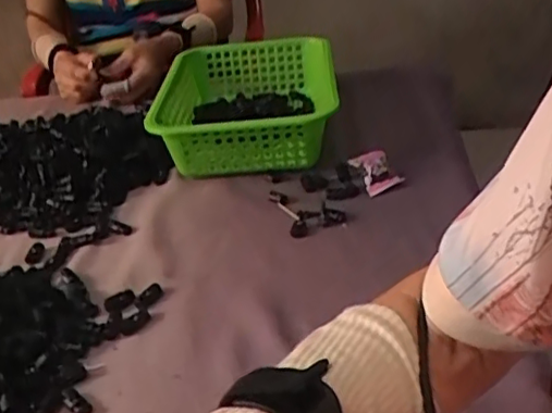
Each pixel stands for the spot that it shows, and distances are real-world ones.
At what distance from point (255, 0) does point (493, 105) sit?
2.378 feet

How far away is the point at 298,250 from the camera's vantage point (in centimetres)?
63.1

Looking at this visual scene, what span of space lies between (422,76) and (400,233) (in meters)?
0.461

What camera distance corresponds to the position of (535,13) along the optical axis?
66.37 inches

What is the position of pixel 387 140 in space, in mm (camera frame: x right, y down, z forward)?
(160, -95, 934)

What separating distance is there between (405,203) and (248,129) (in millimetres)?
189

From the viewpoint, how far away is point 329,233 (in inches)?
25.75

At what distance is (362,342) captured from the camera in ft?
1.019

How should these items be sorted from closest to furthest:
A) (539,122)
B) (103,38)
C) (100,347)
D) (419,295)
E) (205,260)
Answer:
1. (539,122)
2. (419,295)
3. (100,347)
4. (205,260)
5. (103,38)

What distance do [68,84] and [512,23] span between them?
1136 millimetres

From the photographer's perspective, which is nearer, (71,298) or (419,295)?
(419,295)

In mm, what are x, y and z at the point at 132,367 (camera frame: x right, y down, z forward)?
(-115, 130, 515)

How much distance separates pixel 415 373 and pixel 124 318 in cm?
32.2

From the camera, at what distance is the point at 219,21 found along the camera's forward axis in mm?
1226

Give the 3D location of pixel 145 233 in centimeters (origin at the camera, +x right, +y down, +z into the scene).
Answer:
(-14.0, 2.9, 68.8)

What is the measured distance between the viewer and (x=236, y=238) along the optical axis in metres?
0.665

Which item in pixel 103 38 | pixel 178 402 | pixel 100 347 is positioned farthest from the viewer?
pixel 103 38

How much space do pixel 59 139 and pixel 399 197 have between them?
41.6 centimetres

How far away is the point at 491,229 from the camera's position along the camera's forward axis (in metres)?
0.292

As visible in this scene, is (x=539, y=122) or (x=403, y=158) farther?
(x=403, y=158)

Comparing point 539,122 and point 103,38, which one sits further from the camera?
point 103,38

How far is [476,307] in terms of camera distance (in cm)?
30.6

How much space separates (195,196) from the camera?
75.8cm
